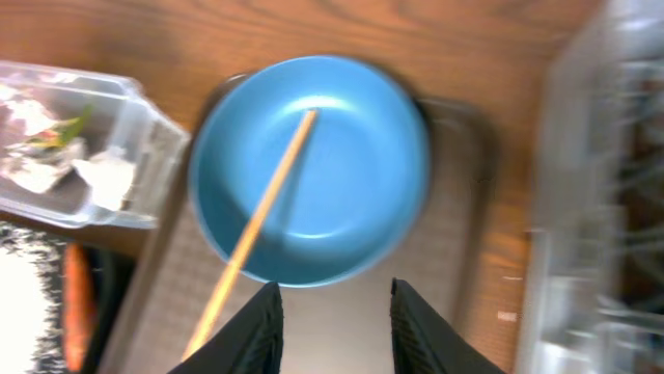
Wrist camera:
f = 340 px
The blue plate located at (342,156) has a depth from the camera of 32.4 cm.
Point (107,326) has a depth from the camera of 31.7 cm.
Point (347,345) has a depth from the camera of 28.2 cm.
Point (149,265) has a depth from the camera of 33.1 cm.
Point (307,178) has a depth from the camera of 32.6 cm.
Point (494,81) has a depth from the camera of 31.3 cm.
